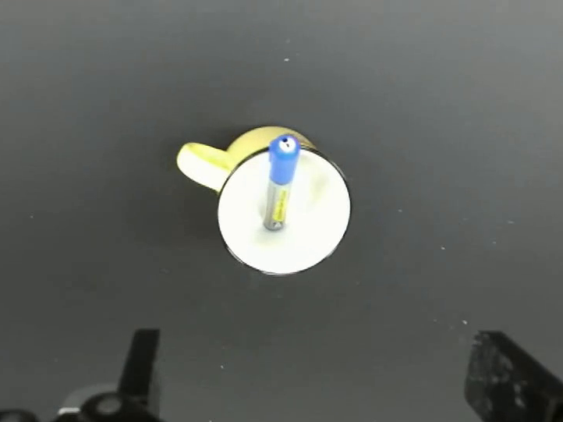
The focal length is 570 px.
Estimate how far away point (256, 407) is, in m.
0.58
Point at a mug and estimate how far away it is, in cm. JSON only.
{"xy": [319, 211], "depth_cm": 40.3}
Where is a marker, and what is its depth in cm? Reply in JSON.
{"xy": [281, 184], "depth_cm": 38.9}
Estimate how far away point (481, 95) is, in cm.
45.0
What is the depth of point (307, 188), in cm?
39.7
